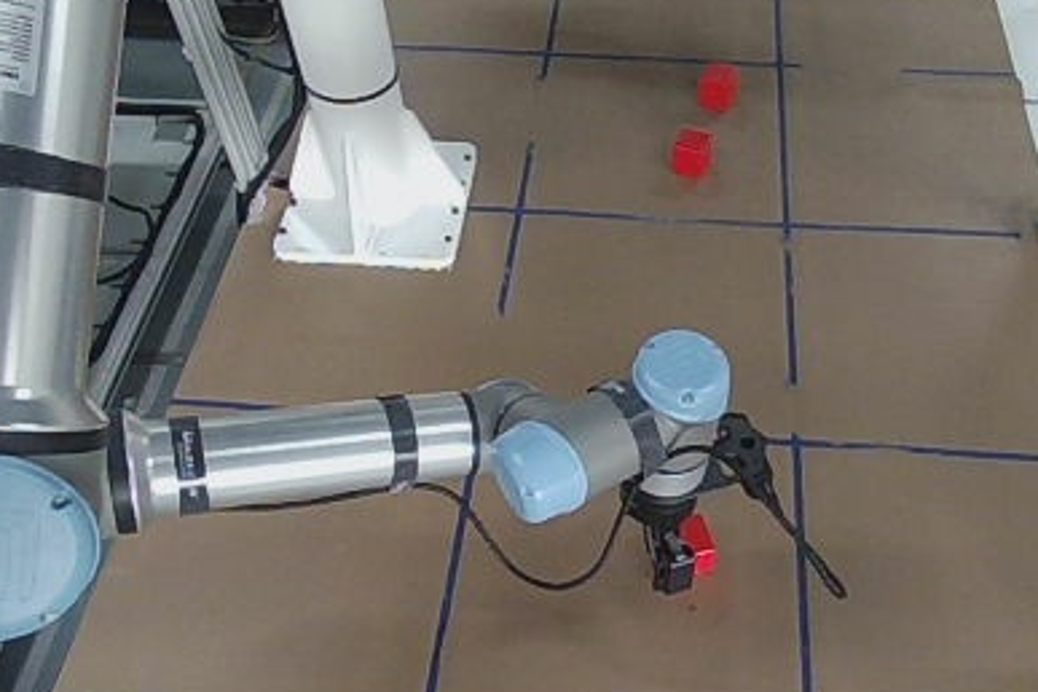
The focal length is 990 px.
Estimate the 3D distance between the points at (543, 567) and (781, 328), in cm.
48.7
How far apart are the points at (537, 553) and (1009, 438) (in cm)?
61.0
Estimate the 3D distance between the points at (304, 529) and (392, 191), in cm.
52.8
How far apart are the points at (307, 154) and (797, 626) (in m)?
0.949
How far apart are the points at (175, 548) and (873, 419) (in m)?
0.861
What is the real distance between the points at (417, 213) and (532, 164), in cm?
21.5
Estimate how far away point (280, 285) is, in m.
1.396
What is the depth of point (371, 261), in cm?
140.8
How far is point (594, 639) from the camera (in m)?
1.085
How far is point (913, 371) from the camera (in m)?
1.309
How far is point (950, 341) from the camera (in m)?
1.341
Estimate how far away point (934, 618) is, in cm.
110.2
